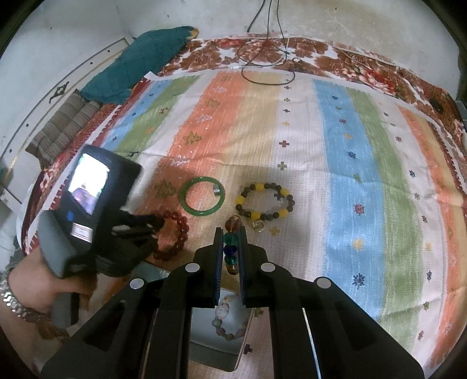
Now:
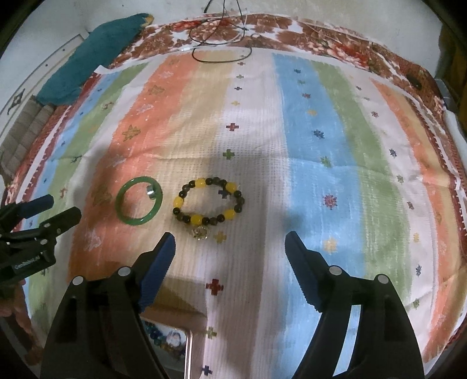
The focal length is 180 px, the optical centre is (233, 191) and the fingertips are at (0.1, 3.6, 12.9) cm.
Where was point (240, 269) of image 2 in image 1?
[290, 257]
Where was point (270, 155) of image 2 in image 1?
[315, 170]
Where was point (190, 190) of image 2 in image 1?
[250, 192]
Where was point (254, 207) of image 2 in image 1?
[302, 209]
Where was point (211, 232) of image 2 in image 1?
[267, 226]
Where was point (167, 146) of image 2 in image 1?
[228, 154]
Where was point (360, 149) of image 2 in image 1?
[385, 169]
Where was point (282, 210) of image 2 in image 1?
[324, 213]
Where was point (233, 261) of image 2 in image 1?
[284, 250]
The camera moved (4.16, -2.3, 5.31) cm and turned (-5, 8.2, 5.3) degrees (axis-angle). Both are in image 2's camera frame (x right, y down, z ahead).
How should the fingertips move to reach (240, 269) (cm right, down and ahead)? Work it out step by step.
Match in image 1: (290, 257)
Lens distortion: small
Corrected for the turn = (290, 257) rotated by (5, -8.2, -5.3) degrees = (266, 234)
Parallax in y = 234 − 269 = -35 px
Pixels from centre = 234 − 191 = 43 px
Depth = (focal length × move down − pixels from centre × move ahead) / parallax = (180 × (-2.3) − 43 × 5.31) / (-35) = (-414 − 228.33) / (-35) = -642.33 / (-35) = 18.4 cm
Right of the camera ≈ 0.9 cm
Down from the camera ≈ 8.6 cm
Offset = (right, down, depth) − fingertips = (0.9, 8.6, 18.4) − (0.1, 3.6, 12.9) = (0.8, 5.0, 5.5) cm
Would closing now pinch that exact spot? no
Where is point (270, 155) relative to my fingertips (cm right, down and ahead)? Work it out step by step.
Match in image 1: (315, 170)
Lens distortion: too large to triangulate
Depth ≈ 24.3 cm
Right of the camera ≈ 5.2 cm
Down from the camera ≈ -4.9 cm
Offset = (right, down, depth) − fingertips = (5.2, -4.9, 24.3) − (0.1, 3.6, 12.9) = (5.1, -8.5, 11.4) cm
Would closing now pinch that exact spot? no
